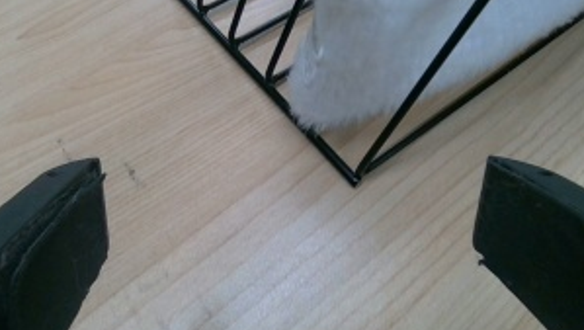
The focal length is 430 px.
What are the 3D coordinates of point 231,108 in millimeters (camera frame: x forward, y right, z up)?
(202, -30, 27)

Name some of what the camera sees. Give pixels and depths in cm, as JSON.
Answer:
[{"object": "hat", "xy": [424, 18], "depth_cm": 14.9}]

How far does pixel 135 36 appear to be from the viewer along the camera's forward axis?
223mm

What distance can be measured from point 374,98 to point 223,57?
3.41 inches

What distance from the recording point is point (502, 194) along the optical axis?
9.2cm

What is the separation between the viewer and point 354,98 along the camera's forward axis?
17.0 centimetres

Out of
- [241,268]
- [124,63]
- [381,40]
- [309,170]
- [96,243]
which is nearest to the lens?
[96,243]

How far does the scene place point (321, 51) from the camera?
6.08 inches

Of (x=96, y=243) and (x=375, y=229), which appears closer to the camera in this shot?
(x=96, y=243)

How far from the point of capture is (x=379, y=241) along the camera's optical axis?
17.4 cm

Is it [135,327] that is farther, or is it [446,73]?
[446,73]

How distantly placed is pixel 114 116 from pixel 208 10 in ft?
0.265

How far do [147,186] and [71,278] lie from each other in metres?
0.110

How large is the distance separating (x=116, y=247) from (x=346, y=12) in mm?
127

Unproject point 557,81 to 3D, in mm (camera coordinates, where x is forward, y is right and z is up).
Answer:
(213, 125, 40)

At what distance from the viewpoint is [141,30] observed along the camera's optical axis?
226 mm

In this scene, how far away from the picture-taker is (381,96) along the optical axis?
17.2 cm

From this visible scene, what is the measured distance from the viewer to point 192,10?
0.229 metres
